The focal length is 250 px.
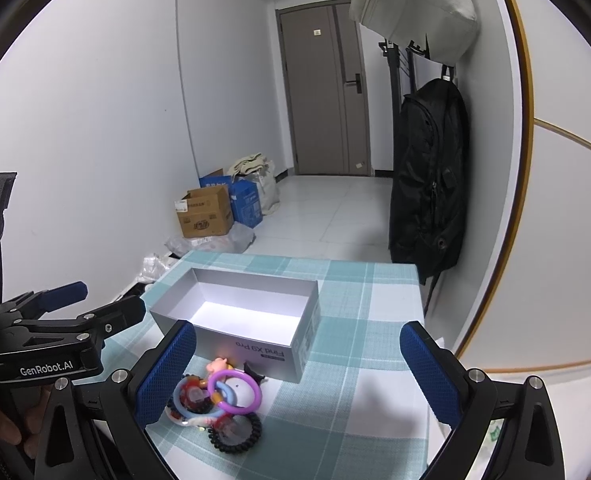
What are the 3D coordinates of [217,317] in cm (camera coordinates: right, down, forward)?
(-10.8, 10.5, 31.3)

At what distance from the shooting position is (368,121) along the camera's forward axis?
84.16 inches

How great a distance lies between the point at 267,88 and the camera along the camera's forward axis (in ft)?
6.708

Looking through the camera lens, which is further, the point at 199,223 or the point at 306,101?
the point at 306,101

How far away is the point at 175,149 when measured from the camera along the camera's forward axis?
1.185 m

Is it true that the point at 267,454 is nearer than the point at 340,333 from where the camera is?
Yes

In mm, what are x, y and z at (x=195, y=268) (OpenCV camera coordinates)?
(-139, 39, 321)

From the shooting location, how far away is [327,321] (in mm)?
288

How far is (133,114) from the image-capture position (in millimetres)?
871

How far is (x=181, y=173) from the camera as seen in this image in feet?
4.143

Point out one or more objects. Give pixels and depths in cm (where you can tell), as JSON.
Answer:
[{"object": "purple ring", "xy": [235, 391]}, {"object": "black backpack", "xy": [430, 174], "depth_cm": 39.4}]

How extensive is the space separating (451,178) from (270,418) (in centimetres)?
47.3

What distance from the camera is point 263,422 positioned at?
7.01 inches

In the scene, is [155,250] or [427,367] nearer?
[427,367]

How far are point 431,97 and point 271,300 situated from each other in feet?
1.527

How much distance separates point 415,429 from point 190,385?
215mm

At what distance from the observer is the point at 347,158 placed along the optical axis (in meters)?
2.416

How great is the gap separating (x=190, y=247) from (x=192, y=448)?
110.1 centimetres
